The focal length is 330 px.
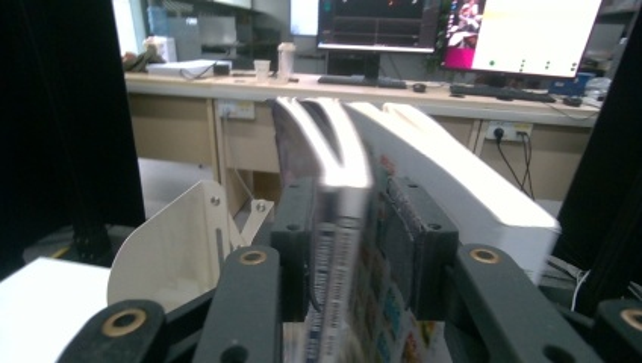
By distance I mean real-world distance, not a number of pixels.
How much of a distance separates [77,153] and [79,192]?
0.520 feet

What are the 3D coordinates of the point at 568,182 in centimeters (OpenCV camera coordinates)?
(107.8, 0.0, 142.2)

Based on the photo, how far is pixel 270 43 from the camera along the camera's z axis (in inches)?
175.13

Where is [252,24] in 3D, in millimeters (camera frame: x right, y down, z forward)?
(-920, -2116, 4404)

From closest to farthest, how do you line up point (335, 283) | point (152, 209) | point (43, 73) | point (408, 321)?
point (335, 283), point (408, 321), point (43, 73), point (152, 209)

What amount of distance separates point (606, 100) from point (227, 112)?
141.3 cm

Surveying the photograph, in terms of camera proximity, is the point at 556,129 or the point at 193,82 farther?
the point at 193,82

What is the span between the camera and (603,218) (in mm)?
1160

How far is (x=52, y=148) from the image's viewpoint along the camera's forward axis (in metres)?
1.208

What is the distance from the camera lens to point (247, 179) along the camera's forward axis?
1875mm

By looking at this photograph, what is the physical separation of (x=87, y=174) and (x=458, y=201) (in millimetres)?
1547

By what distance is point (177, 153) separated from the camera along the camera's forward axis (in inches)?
64.99

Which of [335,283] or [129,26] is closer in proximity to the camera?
[335,283]

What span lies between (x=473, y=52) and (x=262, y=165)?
46.17 inches

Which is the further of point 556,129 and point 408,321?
point 556,129

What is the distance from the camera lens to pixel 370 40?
169.8 centimetres

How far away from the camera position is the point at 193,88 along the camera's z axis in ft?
4.882

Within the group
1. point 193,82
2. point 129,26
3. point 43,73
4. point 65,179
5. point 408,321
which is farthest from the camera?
point 129,26

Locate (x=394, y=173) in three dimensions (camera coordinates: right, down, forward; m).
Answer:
(0.040, -0.005, 0.179)

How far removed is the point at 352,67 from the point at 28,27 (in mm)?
1617

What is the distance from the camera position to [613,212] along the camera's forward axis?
1.132 metres

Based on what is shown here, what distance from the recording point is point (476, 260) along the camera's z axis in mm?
68

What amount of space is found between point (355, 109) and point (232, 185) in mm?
1587
